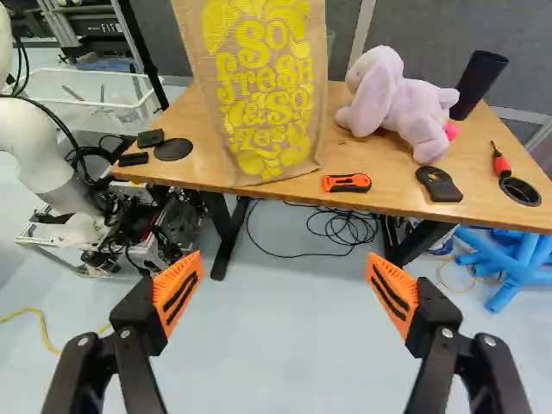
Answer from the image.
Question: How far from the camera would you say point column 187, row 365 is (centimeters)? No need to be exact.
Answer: 83

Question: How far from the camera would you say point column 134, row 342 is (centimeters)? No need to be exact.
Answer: 10

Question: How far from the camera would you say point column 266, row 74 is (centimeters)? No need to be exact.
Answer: 31

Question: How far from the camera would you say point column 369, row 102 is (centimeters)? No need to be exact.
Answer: 48

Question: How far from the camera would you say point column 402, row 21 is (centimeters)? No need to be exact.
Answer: 72

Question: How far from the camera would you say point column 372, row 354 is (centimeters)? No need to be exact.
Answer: 85

